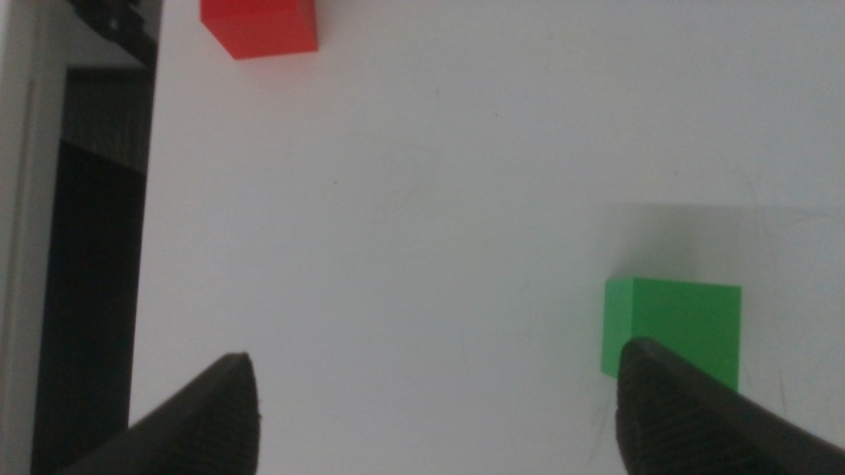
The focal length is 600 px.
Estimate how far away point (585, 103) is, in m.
0.347
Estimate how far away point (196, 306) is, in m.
0.349
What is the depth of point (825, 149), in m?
0.331
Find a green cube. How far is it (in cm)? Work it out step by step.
Pixel: (674, 330)
Opposite edges: (602, 326), (740, 338)
Apparent span = √((740 − 602)² + (338 − 326)²) = 139 px
Real span ≈ 6.6 cm
Depth = focal length × real span ÷ apparent span = 600 × 6.6 ÷ 139 = 28.5 cm
